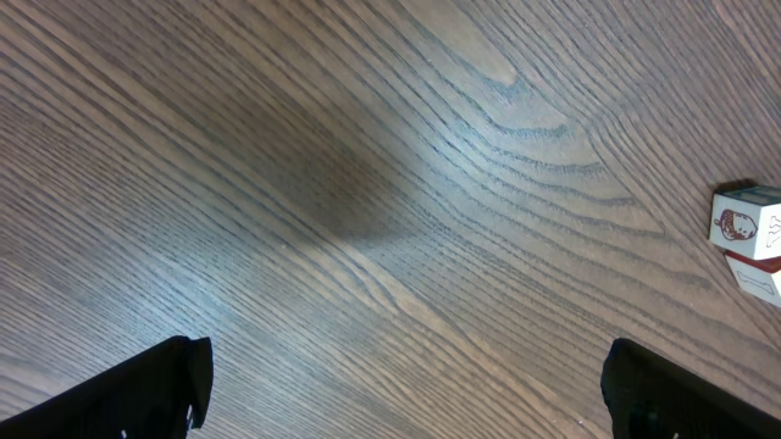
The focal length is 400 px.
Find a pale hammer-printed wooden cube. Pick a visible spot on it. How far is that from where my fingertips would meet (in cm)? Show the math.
Where the fingertips would meet: pixel (388, 360), depth ≈ 9.5 cm
Pale hammer-printed wooden cube: pixel (747, 207), depth ≈ 21.0 cm
Forward = object depth - fingertip depth = 21.0 - 9.5 = 11.5 cm
Right of the fingertips ≈ 19.1 cm
Down from the fingertips ≈ -4.1 cm
Distance = √(forward² + right² + down²) = √(11.5² + 19.1² + (-4.1)²) = 22.7 cm
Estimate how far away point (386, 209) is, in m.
0.214
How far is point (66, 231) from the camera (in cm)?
19.8
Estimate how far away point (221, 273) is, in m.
0.213
